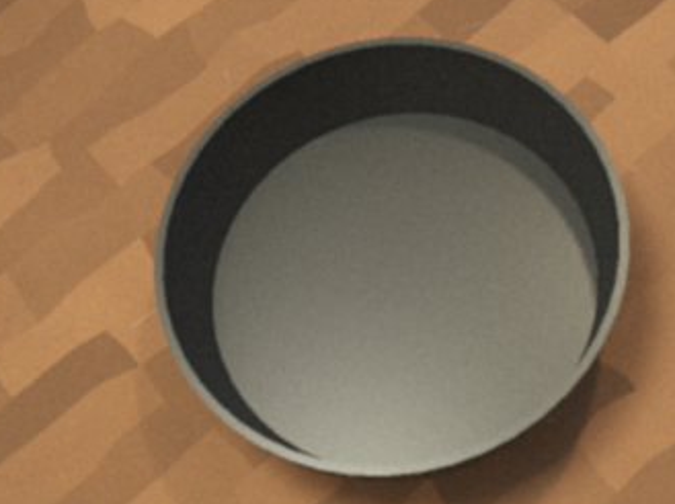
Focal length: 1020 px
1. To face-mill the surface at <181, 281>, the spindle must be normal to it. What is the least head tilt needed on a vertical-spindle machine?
82°
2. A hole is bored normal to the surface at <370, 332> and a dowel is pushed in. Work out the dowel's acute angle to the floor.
90°
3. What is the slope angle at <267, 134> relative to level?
80°
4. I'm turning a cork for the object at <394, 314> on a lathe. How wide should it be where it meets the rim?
4.2in
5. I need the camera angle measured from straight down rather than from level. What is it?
27°
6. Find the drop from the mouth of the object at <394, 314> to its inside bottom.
1.0in
